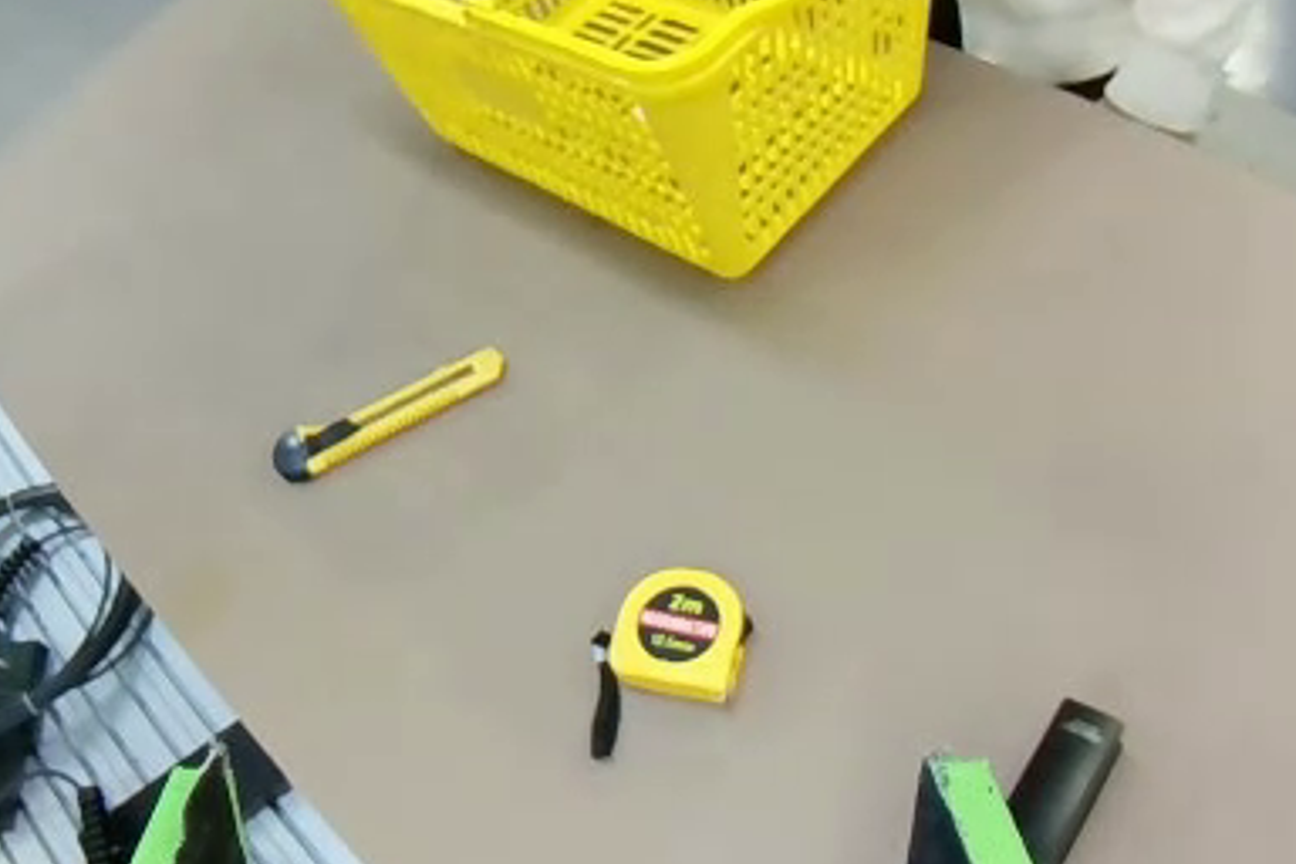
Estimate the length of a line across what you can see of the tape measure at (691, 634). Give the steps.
Real span ≈ 7.4 cm
Endpoints: (602, 678), (745, 609)
Apparent span = √((745 - 602)² + (678 - 609)²) = 159 px
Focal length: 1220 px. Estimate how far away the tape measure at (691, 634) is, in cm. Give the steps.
Distance from the camera = focal length · real span / apparent span = 1220 · 7.4 / 159 = 56.8 cm
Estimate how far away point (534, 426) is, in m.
0.667
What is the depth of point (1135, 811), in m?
0.456
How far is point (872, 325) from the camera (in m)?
0.640
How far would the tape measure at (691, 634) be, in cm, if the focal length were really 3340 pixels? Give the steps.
Distance from the camera = focal length · real span / apparent span = 3340 · 7.4 / 159 = 155.4 cm
